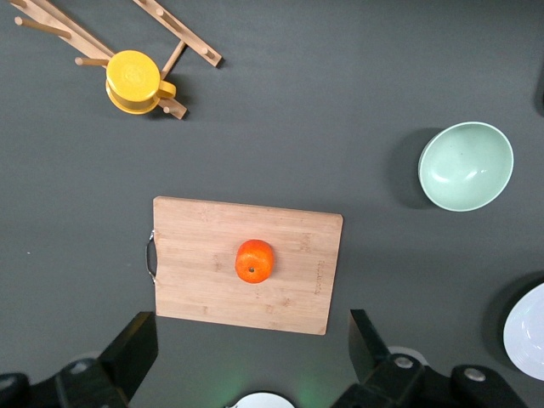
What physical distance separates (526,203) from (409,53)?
320mm

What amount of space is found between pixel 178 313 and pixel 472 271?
21.59 inches

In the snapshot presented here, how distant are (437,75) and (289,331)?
1.701ft

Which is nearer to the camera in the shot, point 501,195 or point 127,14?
point 127,14

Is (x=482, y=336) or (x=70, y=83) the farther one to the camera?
(x=482, y=336)

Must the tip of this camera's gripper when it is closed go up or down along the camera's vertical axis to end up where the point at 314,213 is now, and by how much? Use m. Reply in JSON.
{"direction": "up", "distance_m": 0.052}

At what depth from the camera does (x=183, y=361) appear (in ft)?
2.219

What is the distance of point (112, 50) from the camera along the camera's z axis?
0.524 metres

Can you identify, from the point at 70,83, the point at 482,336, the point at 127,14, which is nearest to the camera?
the point at 127,14

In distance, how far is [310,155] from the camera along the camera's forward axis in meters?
0.551

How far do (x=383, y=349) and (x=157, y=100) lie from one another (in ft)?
1.567

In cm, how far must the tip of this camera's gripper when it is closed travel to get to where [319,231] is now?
41.5

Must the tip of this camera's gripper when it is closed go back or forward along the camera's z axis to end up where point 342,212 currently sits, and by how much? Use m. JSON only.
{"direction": "forward", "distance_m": 0.409}

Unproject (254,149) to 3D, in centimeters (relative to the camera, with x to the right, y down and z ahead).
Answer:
(-3.4, -9.8, 55.4)

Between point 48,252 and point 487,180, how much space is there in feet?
2.585

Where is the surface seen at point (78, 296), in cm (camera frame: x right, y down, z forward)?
(-39.1, 17.7, 65.1)

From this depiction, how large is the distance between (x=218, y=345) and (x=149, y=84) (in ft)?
1.634

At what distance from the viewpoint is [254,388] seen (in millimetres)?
683

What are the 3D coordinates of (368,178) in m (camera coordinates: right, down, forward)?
(0.158, -0.050, 0.555)

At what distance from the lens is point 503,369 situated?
2.084 feet

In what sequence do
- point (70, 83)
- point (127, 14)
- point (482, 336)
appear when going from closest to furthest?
point (127, 14)
point (70, 83)
point (482, 336)

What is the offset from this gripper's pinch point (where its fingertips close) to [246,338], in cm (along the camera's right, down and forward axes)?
(-4.5, 19.8, 48.8)

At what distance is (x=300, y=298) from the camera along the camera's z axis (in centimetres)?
60.8

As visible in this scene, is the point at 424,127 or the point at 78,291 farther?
the point at 78,291

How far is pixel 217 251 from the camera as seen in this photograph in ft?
1.946

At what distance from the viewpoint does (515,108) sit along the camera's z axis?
0.511 m

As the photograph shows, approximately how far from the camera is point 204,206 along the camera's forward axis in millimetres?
572
